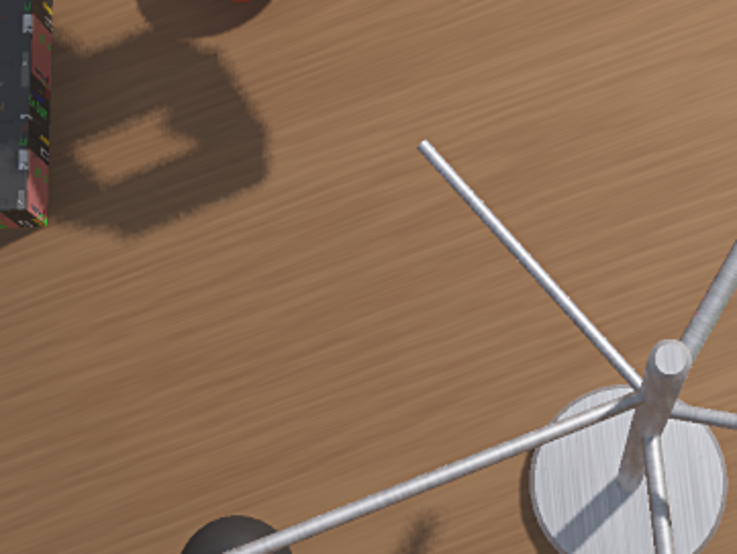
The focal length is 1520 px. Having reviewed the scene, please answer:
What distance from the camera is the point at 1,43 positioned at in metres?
0.939

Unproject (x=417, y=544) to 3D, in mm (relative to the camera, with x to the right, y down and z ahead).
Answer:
(28, 153, 874)

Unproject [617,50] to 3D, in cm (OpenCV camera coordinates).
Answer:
(15.3, -13.9, 92.7)

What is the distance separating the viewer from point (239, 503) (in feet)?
2.929

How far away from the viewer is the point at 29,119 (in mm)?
927

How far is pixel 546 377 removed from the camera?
34.89 inches

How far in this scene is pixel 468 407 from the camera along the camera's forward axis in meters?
0.888

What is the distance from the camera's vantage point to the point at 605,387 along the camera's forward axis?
86.9 cm

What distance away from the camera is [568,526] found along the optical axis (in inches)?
33.51

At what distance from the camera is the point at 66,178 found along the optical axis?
95.4 centimetres

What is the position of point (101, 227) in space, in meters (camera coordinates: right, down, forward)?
(-0.163, -0.030, 0.943)

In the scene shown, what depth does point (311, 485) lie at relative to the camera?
0.890 meters
